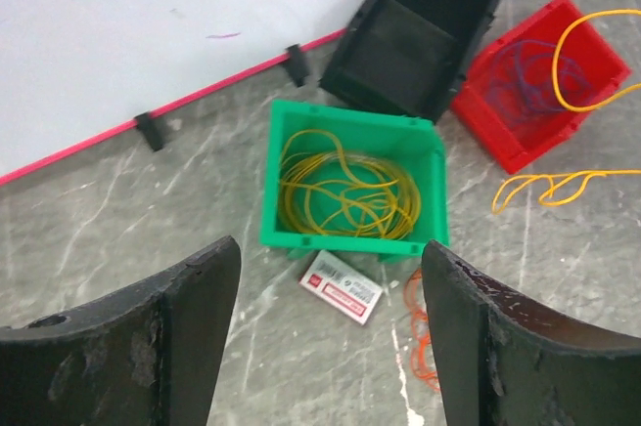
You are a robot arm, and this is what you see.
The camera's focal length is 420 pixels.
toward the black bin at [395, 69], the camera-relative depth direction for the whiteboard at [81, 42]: farther
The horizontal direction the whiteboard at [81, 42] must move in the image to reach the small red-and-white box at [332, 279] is right.
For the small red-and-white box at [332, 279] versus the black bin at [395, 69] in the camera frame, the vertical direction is down.
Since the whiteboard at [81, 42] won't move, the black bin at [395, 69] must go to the left in the image to meet it.
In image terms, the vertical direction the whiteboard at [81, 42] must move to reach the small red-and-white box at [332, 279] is down.
